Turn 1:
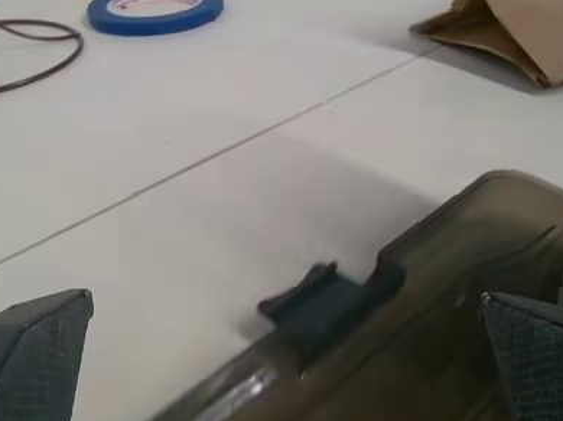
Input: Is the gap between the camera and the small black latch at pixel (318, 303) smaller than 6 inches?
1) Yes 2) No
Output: 2
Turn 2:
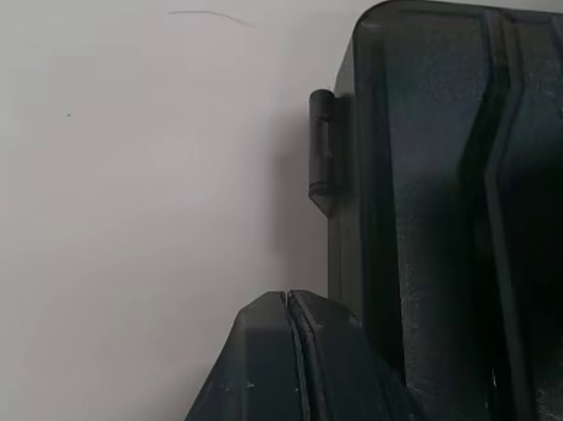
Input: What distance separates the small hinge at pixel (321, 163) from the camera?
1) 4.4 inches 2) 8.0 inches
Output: 1
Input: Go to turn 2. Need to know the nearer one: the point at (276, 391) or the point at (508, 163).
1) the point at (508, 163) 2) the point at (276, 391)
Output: 2
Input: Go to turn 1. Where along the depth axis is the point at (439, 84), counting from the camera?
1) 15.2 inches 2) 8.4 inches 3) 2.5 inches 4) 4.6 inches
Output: 1
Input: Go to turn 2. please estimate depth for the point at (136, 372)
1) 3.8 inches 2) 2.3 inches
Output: 1
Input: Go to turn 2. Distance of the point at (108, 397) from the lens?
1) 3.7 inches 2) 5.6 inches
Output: 1
